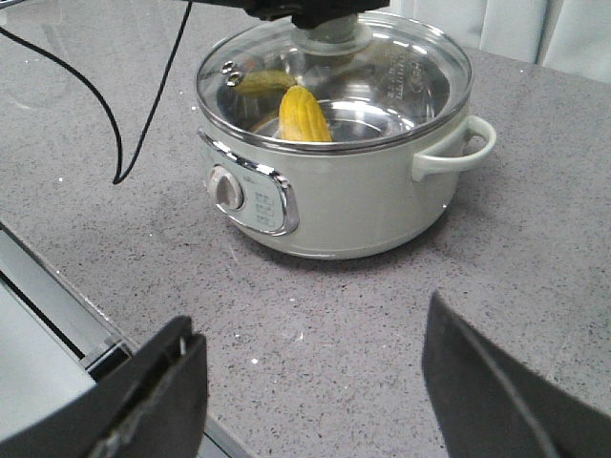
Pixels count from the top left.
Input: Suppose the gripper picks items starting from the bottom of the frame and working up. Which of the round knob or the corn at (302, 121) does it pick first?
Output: the round knob
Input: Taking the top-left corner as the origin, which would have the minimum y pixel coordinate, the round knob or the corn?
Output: the corn
